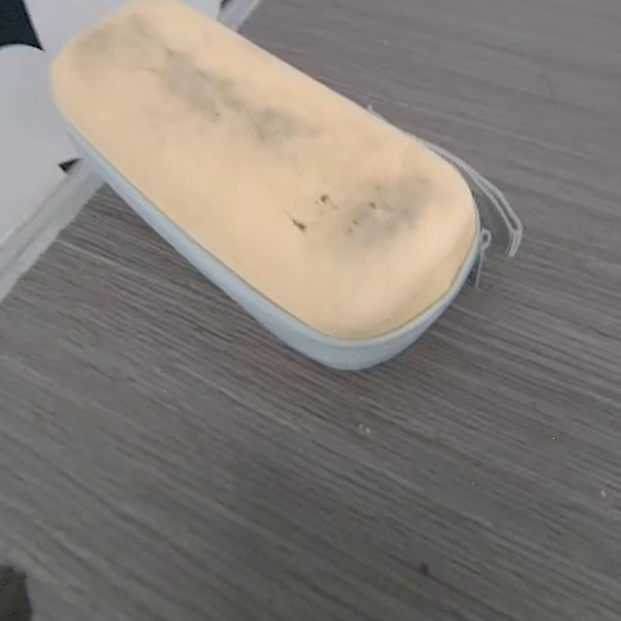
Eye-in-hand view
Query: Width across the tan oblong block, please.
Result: Side to side, the width of the tan oblong block is about 76 mm.
